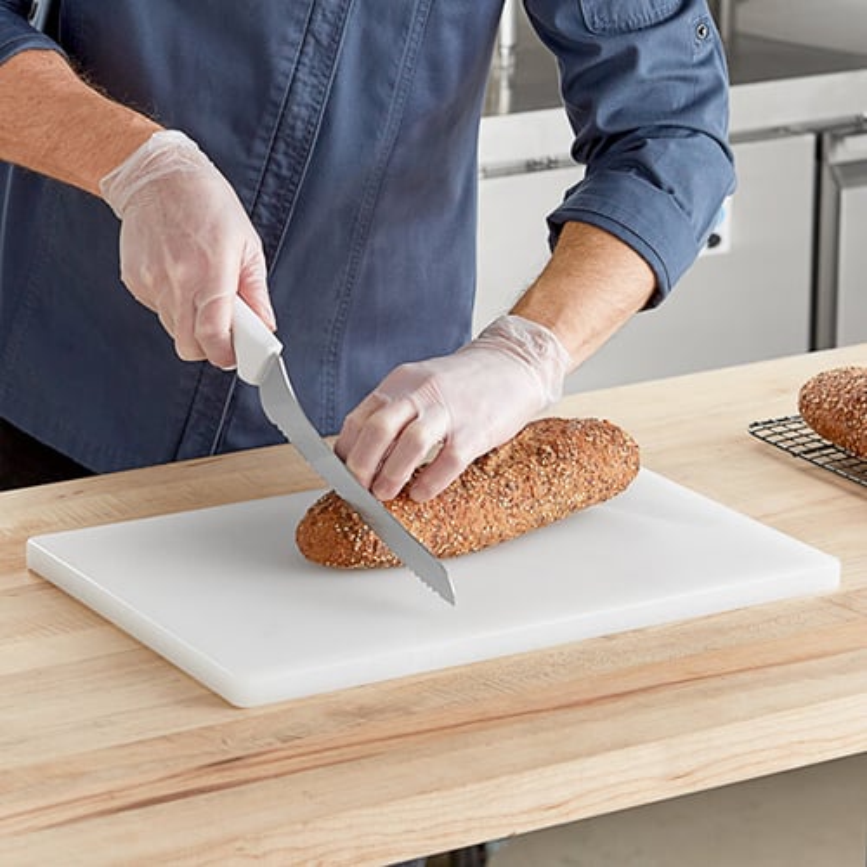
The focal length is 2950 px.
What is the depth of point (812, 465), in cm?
219.9
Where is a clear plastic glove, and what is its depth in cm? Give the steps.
Location: (186, 245)
Opposite edges: (148, 139), (233, 366)
Apparent span = sqrt((233 - 148)**2 + (366 - 139)**2) = 242 px
Real span ~ 16.7 cm
Depth = focal length * real span / apparent span = 2950 * 16.7 / 242 = 203.6 cm
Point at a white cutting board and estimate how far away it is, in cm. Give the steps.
Location: (403, 623)
Opposite edges: (42, 574), (833, 567)
Apparent span = sqrt((833 - 42)**2 + (574 - 567)**2) = 791 px
Real span ~ 52.8 cm
Depth = focal length * real span / apparent span = 2950 * 52.8 / 791 = 196.9 cm
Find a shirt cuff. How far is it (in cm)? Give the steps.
Location: (633, 222)
Opposite edges: (573, 188), (694, 259)
Apparent span = sqrt((694 - 573)**2 + (259 - 188)**2) = 140 px
Real span ~ 10.6 cm
Depth = focal length * real span / apparent span = 2950 * 10.6 / 140 = 223.4 cm
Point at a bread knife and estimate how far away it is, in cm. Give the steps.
Location: (316, 446)
Opposite edges: (233, 311), (451, 602)
Apparent span = sqrt((451 - 233)**2 + (602 - 311)**2) = 364 px
Real span ~ 24.4 cm
Depth = focal length * real span / apparent span = 2950 * 24.4 / 364 = 197.7 cm
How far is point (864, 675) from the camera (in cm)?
185.6
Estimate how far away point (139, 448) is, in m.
2.387
